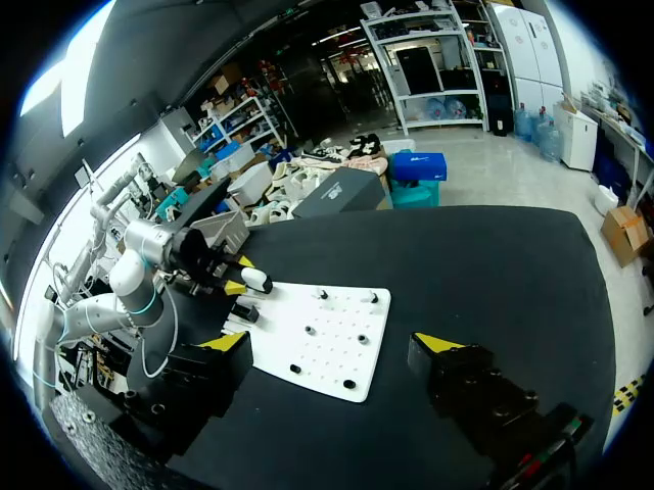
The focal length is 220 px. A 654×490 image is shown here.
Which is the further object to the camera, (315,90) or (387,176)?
(315,90)

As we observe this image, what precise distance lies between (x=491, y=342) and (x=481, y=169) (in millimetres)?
2002

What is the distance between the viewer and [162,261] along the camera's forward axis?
1.114 feet

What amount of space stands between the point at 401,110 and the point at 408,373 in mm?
3116

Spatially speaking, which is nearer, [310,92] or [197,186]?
[197,186]

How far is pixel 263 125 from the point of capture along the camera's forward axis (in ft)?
10.032

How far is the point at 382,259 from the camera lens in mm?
344

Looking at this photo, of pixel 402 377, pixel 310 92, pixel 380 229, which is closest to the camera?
pixel 402 377

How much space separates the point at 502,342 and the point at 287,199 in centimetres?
110.6

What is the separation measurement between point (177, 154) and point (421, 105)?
4952 millimetres

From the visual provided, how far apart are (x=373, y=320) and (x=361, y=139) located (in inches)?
50.45

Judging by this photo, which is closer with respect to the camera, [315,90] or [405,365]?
[405,365]

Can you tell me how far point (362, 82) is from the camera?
2.919 m

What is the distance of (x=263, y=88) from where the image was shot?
8.354ft

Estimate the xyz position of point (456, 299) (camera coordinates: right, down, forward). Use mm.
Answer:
(165, 57, 247)

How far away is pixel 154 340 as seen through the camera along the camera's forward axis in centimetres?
46.1

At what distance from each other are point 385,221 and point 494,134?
286.2 cm

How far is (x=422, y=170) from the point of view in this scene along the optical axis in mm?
1120

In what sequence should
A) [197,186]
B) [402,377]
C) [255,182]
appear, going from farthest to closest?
[197,186] → [255,182] → [402,377]

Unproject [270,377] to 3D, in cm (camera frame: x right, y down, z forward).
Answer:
(-9.1, 18.1, 27.6)

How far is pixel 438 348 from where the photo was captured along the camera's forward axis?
79 millimetres

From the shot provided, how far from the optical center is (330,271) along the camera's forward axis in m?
0.372

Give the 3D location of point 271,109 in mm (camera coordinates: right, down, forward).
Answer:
(-990, -2424, 2857)
